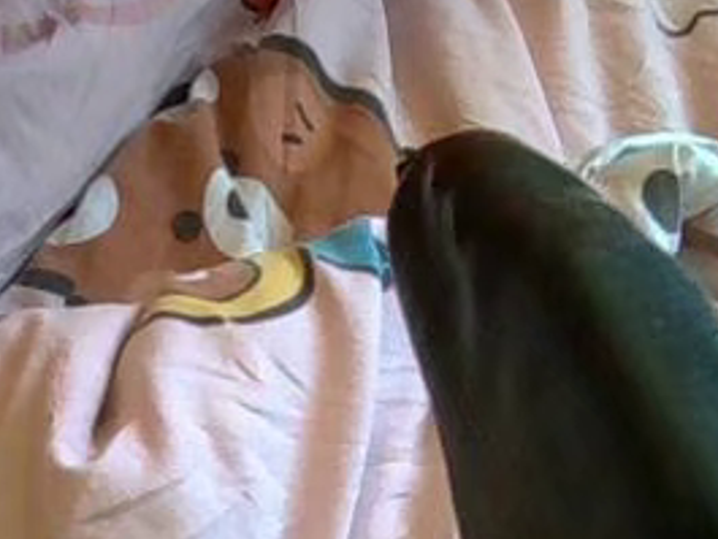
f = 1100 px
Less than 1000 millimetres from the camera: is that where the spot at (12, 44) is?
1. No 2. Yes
2
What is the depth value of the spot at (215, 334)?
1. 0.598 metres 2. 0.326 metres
2
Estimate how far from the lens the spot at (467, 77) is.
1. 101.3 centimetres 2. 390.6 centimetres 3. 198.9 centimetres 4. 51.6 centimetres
4
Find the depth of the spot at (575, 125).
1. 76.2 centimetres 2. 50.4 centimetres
2
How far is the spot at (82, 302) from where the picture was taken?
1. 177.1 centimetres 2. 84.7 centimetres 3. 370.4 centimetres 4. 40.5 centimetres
4
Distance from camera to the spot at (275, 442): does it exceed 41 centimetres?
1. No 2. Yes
1
